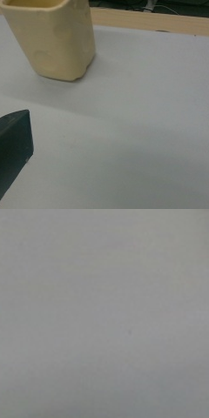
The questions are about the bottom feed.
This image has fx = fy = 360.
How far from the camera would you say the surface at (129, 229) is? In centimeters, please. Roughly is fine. 28 centimeters
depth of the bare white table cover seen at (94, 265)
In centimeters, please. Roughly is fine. 25 centimeters
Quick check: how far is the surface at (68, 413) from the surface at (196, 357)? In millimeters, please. 79 millimeters
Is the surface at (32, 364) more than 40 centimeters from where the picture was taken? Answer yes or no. no
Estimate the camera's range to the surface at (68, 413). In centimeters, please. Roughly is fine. 18 centimeters
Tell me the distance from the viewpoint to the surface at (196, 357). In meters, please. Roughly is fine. 0.21 meters
